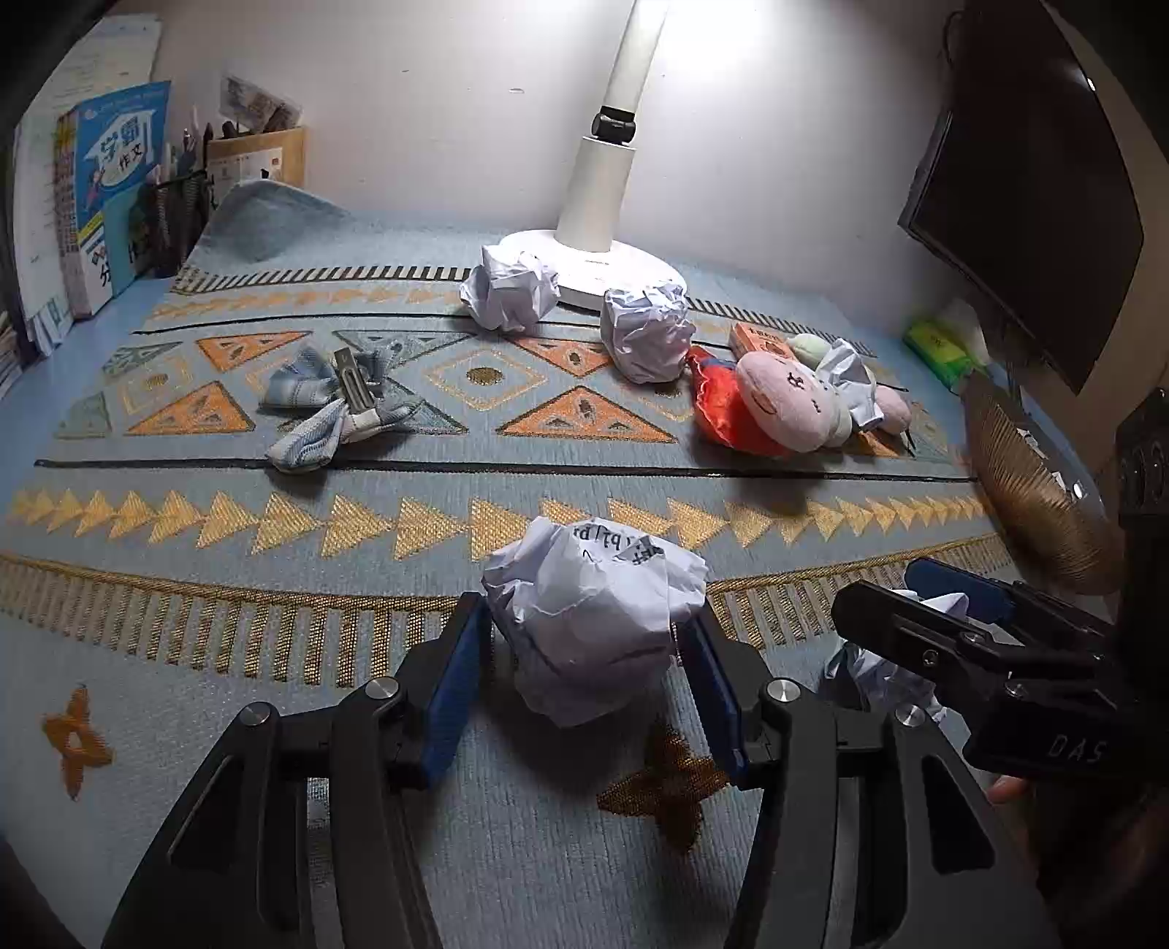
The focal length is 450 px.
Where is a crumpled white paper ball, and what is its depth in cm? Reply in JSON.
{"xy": [592, 584], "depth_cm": 9.0}
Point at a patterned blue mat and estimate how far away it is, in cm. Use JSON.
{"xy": [218, 554], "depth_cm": 11.7}
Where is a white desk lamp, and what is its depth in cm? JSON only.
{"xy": [606, 241], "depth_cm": 33.8}
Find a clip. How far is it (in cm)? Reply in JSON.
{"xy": [337, 398], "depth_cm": 16.7}
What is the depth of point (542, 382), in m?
0.220
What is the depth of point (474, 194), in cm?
34.1
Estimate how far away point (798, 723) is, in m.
0.063
